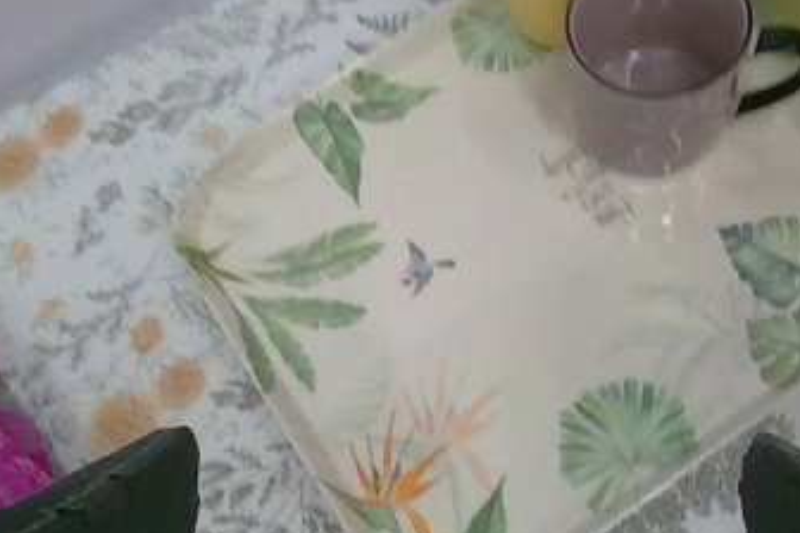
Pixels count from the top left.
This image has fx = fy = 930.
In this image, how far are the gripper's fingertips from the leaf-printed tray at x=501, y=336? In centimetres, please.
35.3 centimeters
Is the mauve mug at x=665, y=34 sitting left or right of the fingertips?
right
